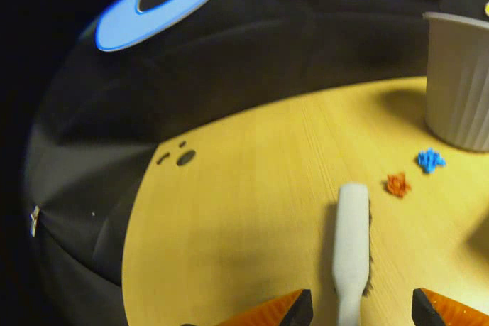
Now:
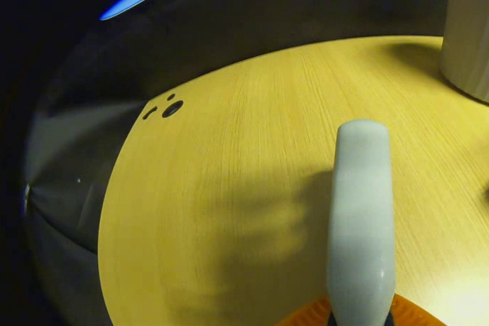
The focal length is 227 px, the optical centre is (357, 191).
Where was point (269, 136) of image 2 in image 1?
[276, 189]
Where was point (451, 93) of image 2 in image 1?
[434, 142]
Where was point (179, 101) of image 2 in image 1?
[192, 151]
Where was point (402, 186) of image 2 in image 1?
[388, 232]
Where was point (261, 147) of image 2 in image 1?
[270, 199]
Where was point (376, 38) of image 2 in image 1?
[367, 85]
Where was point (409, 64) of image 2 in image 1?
[396, 114]
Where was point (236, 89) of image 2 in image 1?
[242, 139]
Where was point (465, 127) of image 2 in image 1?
[444, 175]
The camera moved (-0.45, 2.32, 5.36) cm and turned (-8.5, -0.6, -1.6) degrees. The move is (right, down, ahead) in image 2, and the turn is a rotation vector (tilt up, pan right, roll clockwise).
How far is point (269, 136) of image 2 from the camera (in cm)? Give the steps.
Match in image 1: (276, 189)
Lens distortion: too large to triangulate
Depth ≈ 25.9 cm
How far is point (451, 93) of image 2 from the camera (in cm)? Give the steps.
Match in image 1: (434, 142)
Lens distortion: too large to triangulate
Depth ≈ 30.5 cm
